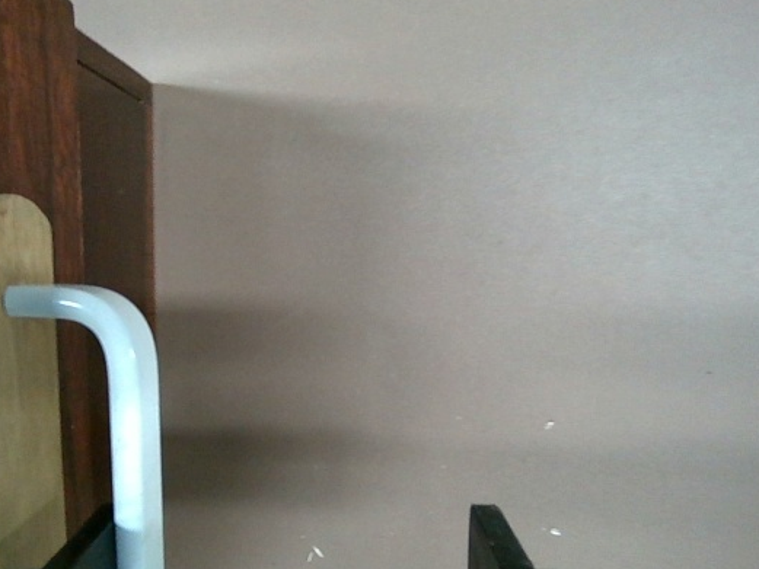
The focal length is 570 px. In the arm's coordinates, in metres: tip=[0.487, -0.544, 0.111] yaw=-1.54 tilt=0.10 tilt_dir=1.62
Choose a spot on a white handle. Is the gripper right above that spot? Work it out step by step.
White handle: at (108, 315)
Going straight down, the gripper lands at: (341, 423)
Gap right in the picture ≈ -0.038 m
Gap up in the picture ≈ 0.068 m
Picture right, in the arm's axes = (cos(yaw), sin(yaw)) = (cos(-1.54), sin(-1.54)) = (0.031, -1.000)
Picture up, in the arm's axes = (-sin(yaw), cos(yaw)) = (1.000, 0.031)
Move = gap right · picture right + gap up · picture up = -0.038 · (0.031, -1.000) + 0.068 · (1.000, 0.031) = (0.067, 0.040) m
Target = tip + move = (0.487, -0.544) + (0.067, 0.040) = (0.554, -0.504) m
Distance to move = √(0.067² + 0.040²) = 0.078 m
Lined up (within 0.02 m)? 0.078 ≥ 0.02, so no
